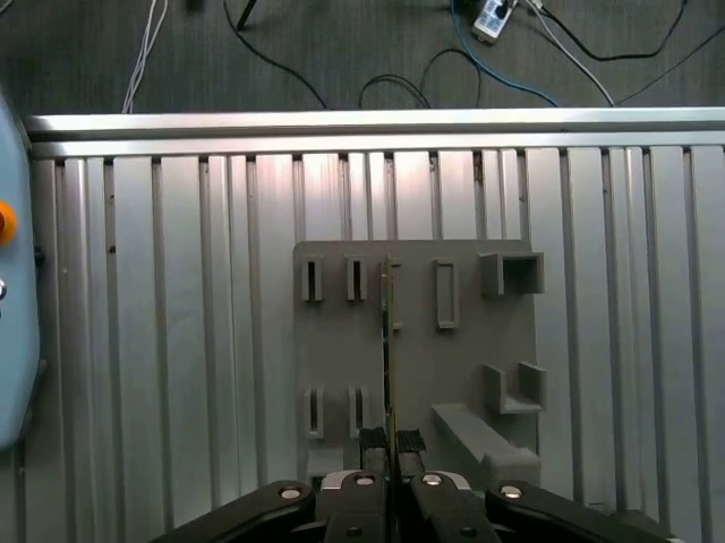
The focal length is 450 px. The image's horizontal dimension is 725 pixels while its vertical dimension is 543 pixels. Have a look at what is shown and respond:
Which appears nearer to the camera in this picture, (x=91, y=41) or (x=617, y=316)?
(x=617, y=316)

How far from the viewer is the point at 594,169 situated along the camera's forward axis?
0.40m

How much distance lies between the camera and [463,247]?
0.39 metres

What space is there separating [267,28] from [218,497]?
1230 millimetres

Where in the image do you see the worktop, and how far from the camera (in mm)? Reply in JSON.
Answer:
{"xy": [170, 341], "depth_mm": 375}

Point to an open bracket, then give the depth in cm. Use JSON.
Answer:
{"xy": [515, 390], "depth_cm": 38.1}

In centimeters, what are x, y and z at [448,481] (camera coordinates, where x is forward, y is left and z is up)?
(11.3, -2.2, -5.2)

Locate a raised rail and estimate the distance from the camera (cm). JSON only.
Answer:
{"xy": [363, 123], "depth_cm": 38.8}

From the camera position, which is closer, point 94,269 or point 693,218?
point 94,269

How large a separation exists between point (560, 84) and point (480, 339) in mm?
1185

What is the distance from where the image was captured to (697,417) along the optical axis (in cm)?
40.9

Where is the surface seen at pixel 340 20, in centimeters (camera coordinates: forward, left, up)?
(124.3, 5.6, 71.9)

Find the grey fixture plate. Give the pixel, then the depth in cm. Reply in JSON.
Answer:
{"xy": [465, 362], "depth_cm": 38.5}

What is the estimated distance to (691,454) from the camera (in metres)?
0.40

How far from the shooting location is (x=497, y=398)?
354 mm

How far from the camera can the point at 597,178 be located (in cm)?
40.4

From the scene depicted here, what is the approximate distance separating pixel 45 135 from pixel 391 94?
1.02 metres

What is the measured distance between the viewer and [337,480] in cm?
11.5

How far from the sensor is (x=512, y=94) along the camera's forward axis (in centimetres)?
127.1

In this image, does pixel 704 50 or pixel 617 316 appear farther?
pixel 704 50

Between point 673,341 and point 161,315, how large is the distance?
0.46 meters
